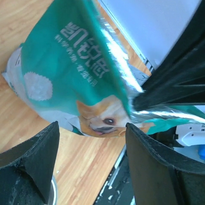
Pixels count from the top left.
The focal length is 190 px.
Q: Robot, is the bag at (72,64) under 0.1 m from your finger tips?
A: yes
